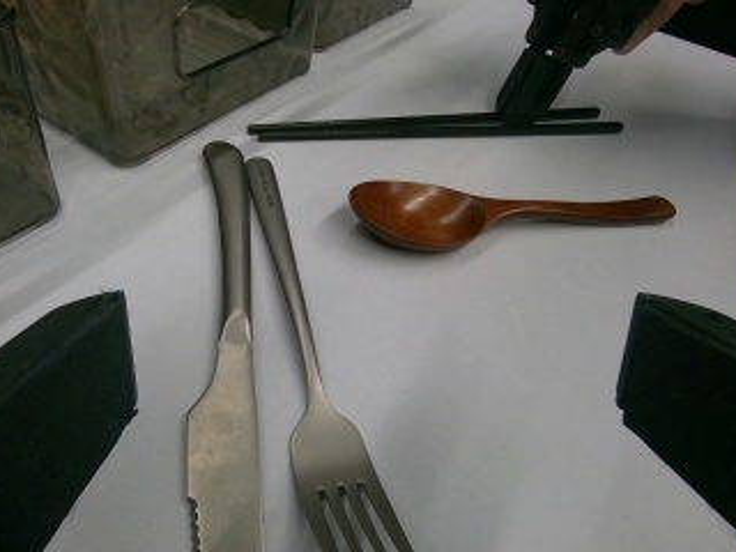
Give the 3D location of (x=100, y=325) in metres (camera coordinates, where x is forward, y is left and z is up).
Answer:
(0.071, 0.039, -0.007)

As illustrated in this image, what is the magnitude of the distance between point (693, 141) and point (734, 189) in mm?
51

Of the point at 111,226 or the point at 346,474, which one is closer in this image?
the point at 346,474

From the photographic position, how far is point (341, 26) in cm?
33.8

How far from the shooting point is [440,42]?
384 millimetres

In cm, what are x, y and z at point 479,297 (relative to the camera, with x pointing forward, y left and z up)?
(21.2, -4.6, -0.9)

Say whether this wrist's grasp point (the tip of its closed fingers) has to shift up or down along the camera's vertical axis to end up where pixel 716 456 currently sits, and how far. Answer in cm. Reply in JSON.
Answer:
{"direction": "down", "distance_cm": 1.8}

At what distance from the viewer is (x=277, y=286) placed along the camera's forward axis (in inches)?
7.63

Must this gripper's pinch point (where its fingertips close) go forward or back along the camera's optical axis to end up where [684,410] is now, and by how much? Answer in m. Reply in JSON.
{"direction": "back", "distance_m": 0.038}

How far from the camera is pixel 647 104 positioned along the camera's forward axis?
14.85 inches

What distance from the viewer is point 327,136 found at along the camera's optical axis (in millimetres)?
266

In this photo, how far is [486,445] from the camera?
16.8 centimetres

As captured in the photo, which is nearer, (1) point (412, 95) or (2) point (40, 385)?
(2) point (40, 385)

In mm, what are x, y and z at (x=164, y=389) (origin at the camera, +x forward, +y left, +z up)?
(155, 65, -36)

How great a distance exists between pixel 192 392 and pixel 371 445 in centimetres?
6.0

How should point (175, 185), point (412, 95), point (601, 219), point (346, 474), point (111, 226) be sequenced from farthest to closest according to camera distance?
point (412, 95) → point (601, 219) → point (175, 185) → point (111, 226) → point (346, 474)

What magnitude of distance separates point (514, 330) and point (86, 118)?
0.203 m

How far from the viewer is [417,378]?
0.179m

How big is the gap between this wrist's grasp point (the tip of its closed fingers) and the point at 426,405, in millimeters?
72

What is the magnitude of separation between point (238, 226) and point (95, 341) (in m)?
0.138

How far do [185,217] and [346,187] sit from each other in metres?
0.078

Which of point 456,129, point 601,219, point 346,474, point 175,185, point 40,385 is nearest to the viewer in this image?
point 40,385

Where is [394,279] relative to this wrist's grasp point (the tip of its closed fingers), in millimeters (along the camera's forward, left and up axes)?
(95, -9, 6)

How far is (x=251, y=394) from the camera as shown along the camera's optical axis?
0.160 m

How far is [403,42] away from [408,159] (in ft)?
0.486

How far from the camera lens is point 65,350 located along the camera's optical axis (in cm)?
6.3

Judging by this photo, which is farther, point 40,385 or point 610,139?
point 610,139
